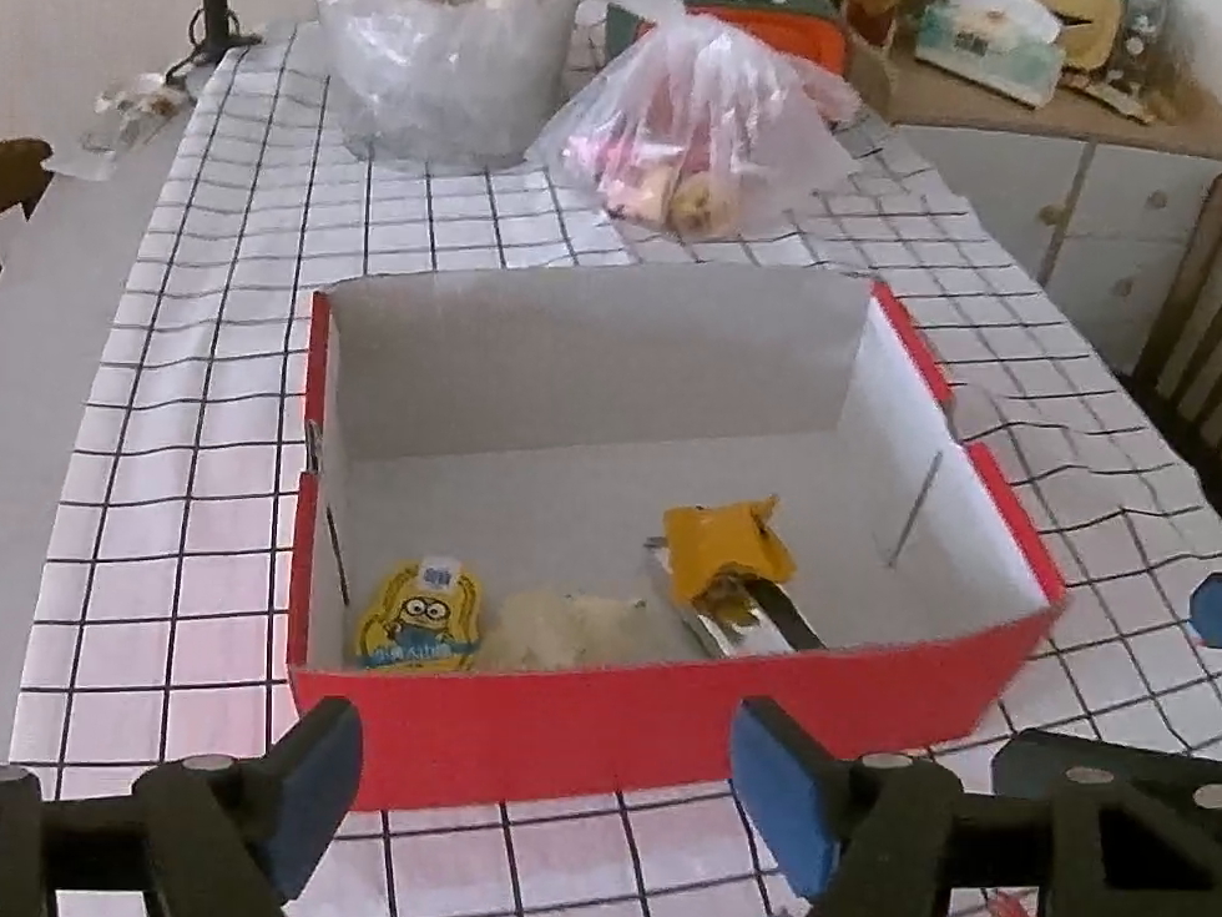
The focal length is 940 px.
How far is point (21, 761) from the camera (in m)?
0.349
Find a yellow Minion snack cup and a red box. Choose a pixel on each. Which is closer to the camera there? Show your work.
Yellow Minion snack cup: pixel (423, 620), depth ≈ 40.5 cm
Red box: pixel (520, 423), depth ≈ 48.4 cm
Depths: 40.5 < 48.4
Closer to the camera: yellow Minion snack cup
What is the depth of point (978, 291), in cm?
64.2
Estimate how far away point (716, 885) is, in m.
0.338
